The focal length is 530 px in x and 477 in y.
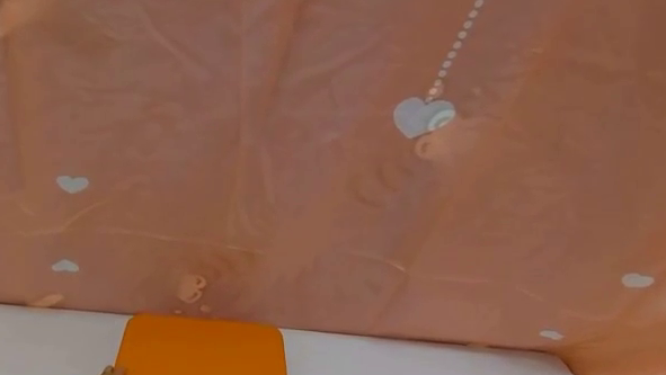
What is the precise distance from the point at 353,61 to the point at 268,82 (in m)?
0.076

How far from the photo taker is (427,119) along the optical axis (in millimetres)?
550

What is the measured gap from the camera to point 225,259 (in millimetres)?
616

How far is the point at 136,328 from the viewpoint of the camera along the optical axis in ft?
1.870

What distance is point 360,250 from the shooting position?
0.647 m

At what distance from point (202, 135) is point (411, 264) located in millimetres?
310

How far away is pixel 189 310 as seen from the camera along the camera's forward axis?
2.192ft

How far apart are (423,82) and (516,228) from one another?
0.218 meters

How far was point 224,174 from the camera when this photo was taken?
1.769ft

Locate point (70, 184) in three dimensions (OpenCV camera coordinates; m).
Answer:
(-0.269, -0.004, 0.516)

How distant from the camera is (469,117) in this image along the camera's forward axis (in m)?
0.549

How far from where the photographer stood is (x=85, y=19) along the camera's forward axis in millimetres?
423

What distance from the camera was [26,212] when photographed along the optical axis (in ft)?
1.750

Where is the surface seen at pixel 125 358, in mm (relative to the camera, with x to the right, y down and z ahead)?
(-217, 202, 522)

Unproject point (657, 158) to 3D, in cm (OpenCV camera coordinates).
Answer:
(28.4, -2.5, 54.8)
